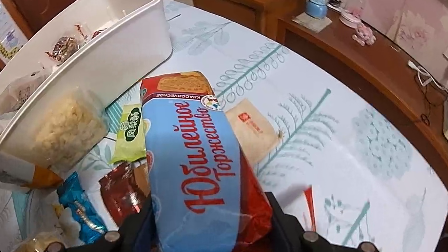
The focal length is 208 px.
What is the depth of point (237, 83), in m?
0.21
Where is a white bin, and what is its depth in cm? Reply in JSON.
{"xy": [129, 44], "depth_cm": 18.9}
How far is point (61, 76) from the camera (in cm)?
15.1
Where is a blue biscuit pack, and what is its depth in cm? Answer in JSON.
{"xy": [193, 173], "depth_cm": 10.1}
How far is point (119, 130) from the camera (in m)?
0.19
